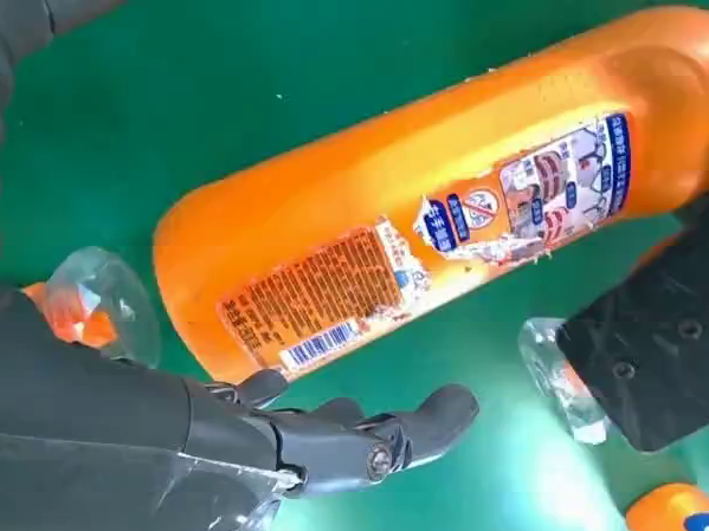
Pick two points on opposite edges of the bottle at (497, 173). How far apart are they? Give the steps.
Physical size ~ 7.3 cm
Edge pixels: (462, 84), (532, 258)
Size in the image = sqrt((532 - 462)**2 + (258 - 84)**2) = 188 px
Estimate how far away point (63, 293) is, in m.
0.207
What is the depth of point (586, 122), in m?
0.182
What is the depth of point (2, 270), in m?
0.226
